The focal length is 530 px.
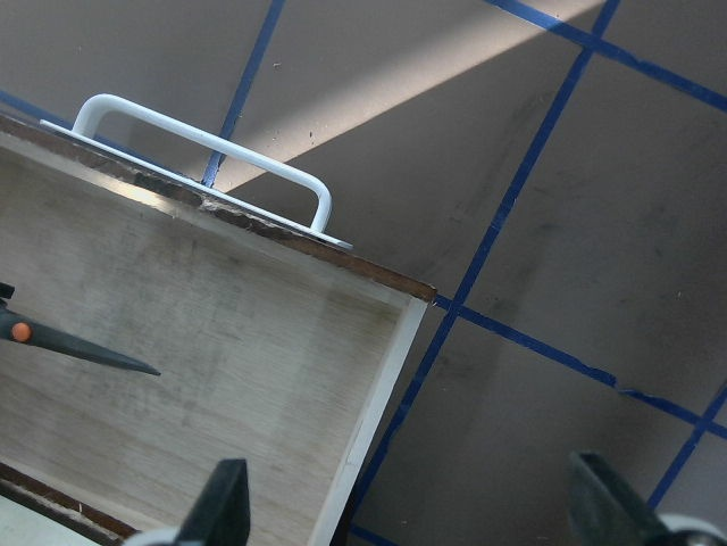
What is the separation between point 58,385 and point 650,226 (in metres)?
0.465

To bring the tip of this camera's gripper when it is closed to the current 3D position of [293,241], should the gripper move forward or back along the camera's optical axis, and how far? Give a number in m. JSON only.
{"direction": "forward", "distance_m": 0.129}

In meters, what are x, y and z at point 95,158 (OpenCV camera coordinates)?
(-0.148, -0.064, 0.290)

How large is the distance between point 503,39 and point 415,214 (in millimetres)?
154

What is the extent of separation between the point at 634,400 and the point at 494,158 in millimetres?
241

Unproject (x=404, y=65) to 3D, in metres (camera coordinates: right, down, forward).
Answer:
(0.032, -0.170, 0.427)

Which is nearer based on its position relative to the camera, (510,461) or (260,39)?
(260,39)

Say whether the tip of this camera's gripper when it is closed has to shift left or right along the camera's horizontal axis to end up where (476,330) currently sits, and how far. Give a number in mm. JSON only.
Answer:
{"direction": "right", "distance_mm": 84}

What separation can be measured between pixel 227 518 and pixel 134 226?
0.923ft

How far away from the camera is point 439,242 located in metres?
0.449

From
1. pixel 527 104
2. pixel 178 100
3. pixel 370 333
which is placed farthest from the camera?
pixel 178 100

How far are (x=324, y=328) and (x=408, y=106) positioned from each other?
0.199 metres

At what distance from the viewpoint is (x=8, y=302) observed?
1.197 feet

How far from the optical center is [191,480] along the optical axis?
14.50 inches

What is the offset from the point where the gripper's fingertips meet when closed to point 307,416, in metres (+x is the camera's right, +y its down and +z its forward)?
(-0.052, 0.039, 0.201)

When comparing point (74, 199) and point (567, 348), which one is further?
point (567, 348)

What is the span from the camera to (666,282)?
435 millimetres

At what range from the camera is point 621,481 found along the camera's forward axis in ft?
0.415

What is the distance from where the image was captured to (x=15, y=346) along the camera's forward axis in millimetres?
367

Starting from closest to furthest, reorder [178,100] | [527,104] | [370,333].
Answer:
[370,333] → [527,104] → [178,100]

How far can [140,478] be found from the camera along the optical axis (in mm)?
370

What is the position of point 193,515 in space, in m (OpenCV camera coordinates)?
(-0.038, 0.053, 0.115)

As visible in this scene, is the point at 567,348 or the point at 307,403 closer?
the point at 307,403

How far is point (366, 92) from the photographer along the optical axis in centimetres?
43.3

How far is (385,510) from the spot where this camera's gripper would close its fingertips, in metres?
0.373

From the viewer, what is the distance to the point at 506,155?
0.431 m

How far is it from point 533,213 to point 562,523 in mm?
284
